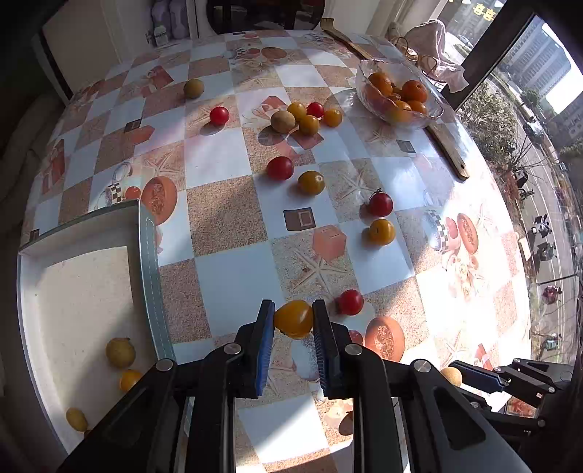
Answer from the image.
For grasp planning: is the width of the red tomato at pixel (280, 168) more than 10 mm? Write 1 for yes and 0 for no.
1
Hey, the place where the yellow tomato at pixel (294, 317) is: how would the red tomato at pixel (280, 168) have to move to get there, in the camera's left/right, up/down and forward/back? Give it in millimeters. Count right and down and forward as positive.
12, 106, -73
